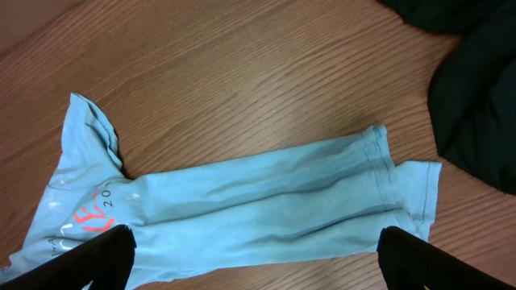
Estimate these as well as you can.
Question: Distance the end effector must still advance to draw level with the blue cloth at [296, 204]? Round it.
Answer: 25cm in the pointing direction.

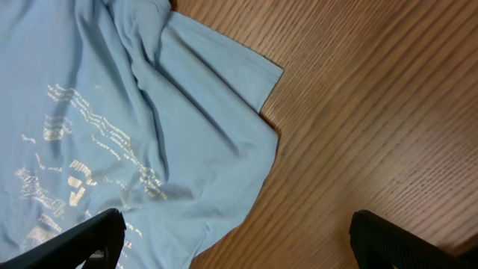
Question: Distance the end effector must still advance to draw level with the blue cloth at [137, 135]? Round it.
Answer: 21cm in the pointing direction.

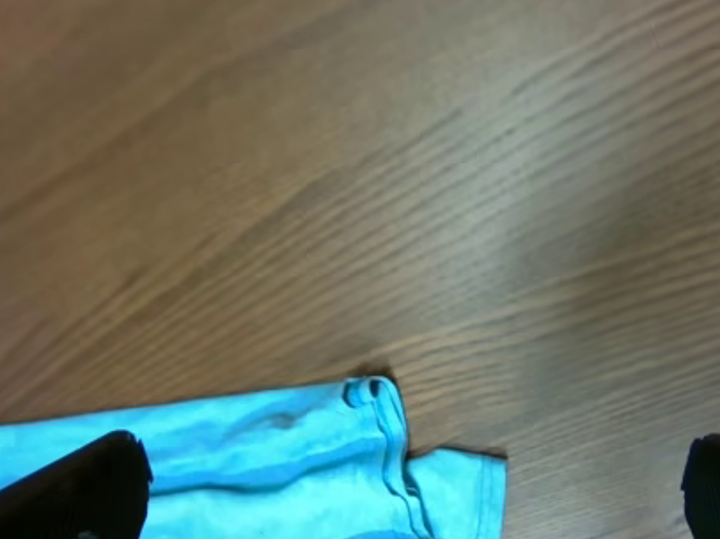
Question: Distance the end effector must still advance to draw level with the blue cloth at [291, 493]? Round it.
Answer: 22cm in the pointing direction.

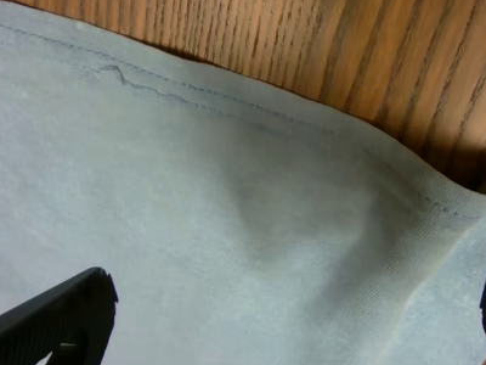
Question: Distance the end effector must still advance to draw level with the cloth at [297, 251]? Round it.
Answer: 6cm in the pointing direction.

